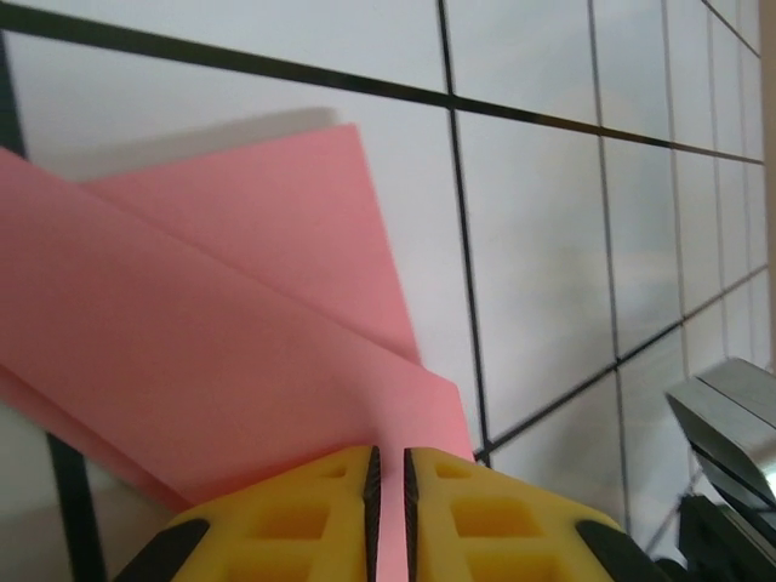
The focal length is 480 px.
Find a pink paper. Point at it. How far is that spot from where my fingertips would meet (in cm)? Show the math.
Where the fingertips would meet: at (393, 468), depth ~ 9.4 cm
Pink paper: at (222, 384), depth ~ 7.5 cm
Ahead = object depth - fingertip depth = 7.5 - 9.4 = -1.9 cm
Right of the fingertips ~ -2.7 cm
Down from the fingertips ~ -2.0 cm
Straight-line distance = sqrt(ahead**2 + right**2 + down**2) = sqrt((-1.9)**2 + (-2.7)**2 + (-2.0)**2) = 3.9 cm
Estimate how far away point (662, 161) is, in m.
0.26
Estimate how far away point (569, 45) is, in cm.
18.1
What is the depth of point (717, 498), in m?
0.32
